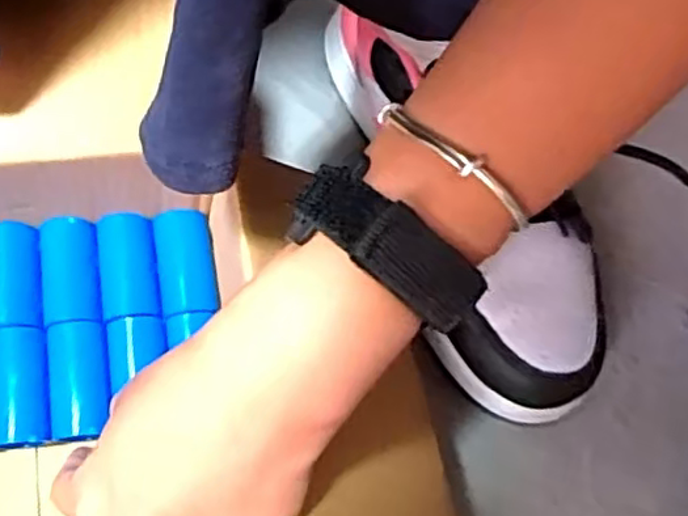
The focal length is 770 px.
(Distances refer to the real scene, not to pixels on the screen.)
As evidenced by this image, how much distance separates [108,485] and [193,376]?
53 mm

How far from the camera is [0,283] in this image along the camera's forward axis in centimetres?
35.1

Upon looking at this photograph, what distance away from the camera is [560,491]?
423mm

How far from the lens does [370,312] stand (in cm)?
24.1

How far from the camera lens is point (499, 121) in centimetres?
23.4

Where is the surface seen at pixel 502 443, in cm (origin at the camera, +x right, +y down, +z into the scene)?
(7.4, 9.3, 42.6)

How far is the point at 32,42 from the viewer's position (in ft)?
1.002

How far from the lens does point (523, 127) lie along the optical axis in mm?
234

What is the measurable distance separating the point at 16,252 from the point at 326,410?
19.6 centimetres

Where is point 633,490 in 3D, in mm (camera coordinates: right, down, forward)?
(136, 114, 436)

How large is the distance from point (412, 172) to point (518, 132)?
0.030 meters

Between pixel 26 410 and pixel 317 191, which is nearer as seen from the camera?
pixel 317 191

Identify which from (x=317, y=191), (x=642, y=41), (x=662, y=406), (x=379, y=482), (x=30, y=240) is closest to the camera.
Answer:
(x=642, y=41)

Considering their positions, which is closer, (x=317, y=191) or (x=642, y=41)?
(x=642, y=41)

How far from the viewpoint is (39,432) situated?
1.097ft

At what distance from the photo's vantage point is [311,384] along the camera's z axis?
24.3 cm

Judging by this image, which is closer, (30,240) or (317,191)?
(317,191)

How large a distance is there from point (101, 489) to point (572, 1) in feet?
0.700

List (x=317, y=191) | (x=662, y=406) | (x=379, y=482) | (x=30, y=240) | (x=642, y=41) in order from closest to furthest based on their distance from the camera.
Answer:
1. (x=642, y=41)
2. (x=317, y=191)
3. (x=379, y=482)
4. (x=30, y=240)
5. (x=662, y=406)

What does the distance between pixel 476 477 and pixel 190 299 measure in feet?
0.553

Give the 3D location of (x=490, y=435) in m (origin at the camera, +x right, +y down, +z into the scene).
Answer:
(0.068, 0.089, 0.425)

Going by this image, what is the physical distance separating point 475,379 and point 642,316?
0.128 metres

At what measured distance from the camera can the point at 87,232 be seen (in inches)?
14.58
